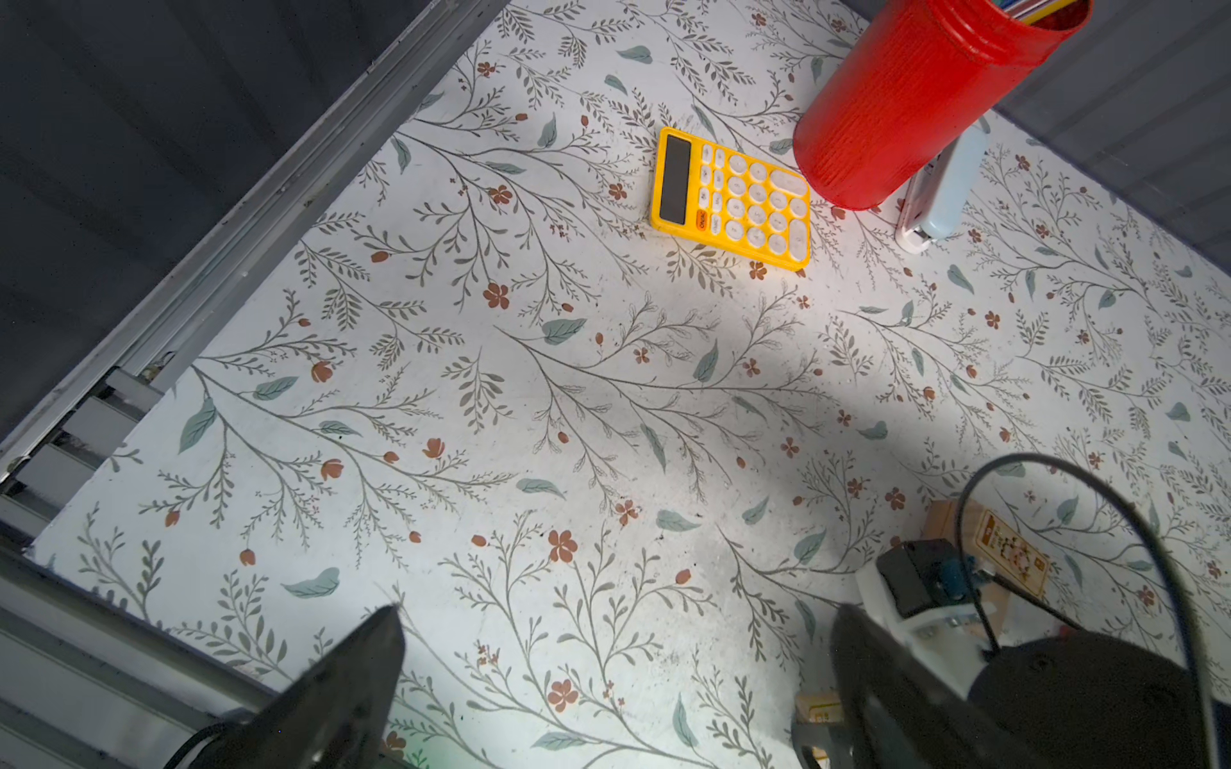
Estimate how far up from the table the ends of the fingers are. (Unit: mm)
188 millimeters
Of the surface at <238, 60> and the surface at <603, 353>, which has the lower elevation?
the surface at <603, 353>
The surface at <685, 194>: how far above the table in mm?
17 millimeters
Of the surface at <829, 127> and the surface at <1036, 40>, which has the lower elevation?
the surface at <829, 127>
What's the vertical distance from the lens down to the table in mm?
290 millimeters
